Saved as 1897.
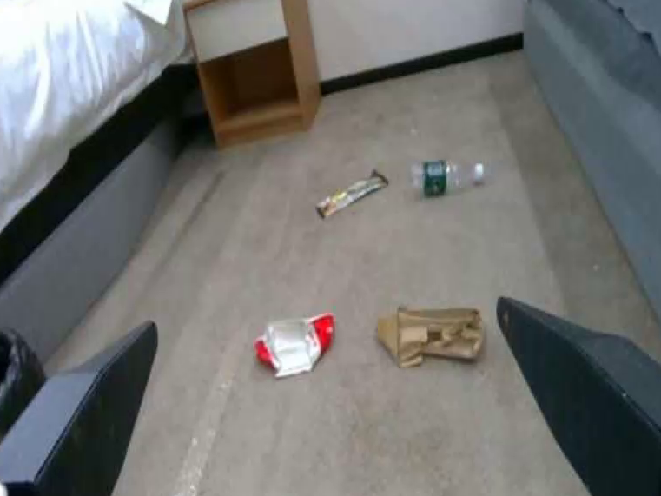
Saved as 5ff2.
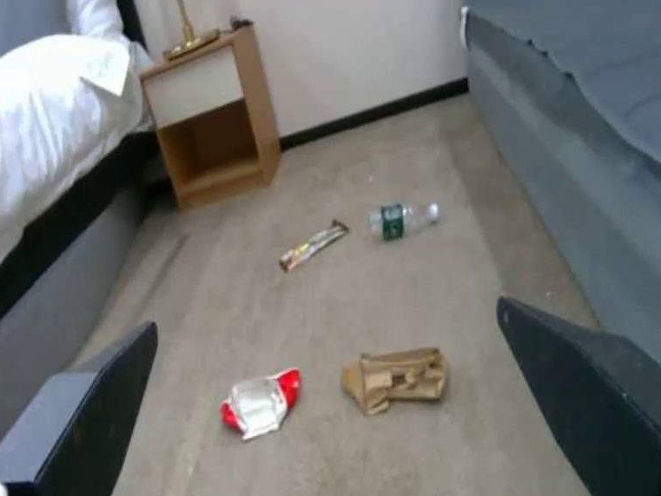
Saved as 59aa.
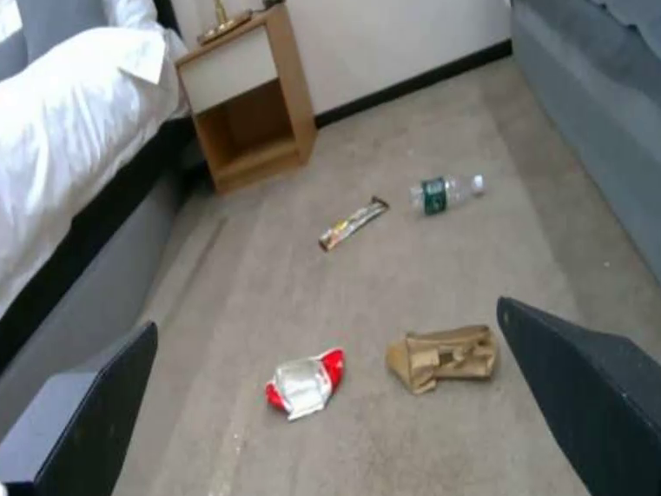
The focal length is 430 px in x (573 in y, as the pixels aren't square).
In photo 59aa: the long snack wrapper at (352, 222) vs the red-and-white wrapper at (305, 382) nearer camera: The red-and-white wrapper.
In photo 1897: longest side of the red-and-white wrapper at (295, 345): 14.8 cm.
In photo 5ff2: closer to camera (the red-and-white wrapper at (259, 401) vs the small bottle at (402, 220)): The red-and-white wrapper.
